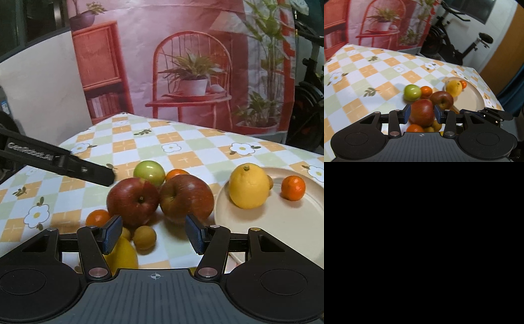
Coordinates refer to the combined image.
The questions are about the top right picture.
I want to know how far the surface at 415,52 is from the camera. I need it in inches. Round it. Roughly 52in.
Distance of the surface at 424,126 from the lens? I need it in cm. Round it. About 19cm.
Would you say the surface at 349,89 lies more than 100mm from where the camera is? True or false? true
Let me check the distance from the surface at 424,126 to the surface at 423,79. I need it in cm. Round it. Close to 19cm.
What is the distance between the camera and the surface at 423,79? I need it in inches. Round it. That's 14in.
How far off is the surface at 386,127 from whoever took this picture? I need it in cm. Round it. Roughly 18cm.
